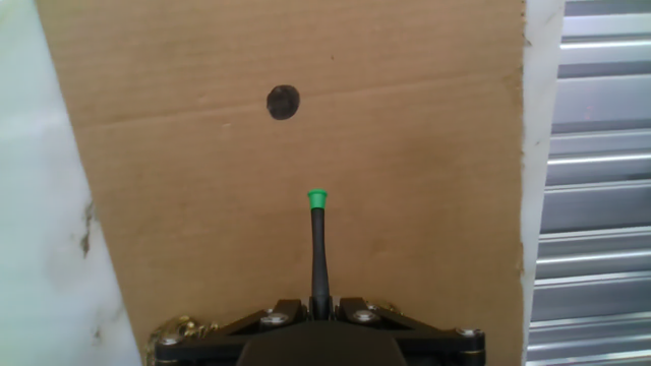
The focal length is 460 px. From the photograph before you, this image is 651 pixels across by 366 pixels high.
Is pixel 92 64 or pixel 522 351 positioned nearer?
pixel 92 64

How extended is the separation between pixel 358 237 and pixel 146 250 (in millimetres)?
148

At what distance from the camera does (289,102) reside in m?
0.29

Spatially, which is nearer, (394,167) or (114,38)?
(114,38)

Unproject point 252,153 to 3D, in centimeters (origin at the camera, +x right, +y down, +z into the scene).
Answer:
(-5.0, -1.7, 30.3)

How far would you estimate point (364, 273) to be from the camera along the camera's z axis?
33.6 centimetres

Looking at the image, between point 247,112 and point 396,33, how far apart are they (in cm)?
10.6

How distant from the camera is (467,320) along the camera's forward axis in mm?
357

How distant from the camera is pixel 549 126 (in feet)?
1.05

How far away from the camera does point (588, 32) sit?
0.30m

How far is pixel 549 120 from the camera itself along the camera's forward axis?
31.8 centimetres

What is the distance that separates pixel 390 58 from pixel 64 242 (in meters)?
0.25

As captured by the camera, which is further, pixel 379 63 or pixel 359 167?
pixel 359 167

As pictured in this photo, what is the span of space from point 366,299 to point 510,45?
0.661 feet

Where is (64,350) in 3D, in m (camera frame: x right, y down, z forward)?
(-0.198, 0.129, 0.346)

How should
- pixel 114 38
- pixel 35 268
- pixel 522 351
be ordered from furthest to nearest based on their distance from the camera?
pixel 522 351 > pixel 35 268 > pixel 114 38

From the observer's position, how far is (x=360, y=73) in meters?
0.29

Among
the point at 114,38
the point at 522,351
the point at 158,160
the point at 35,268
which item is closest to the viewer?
the point at 114,38

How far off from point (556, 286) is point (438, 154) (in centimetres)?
15.4

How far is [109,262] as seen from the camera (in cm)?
32.6

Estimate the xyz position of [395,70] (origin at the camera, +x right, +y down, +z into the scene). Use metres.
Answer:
(0.043, -0.069, 0.293)

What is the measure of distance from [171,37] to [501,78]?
0.21 meters

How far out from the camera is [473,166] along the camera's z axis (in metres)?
0.32
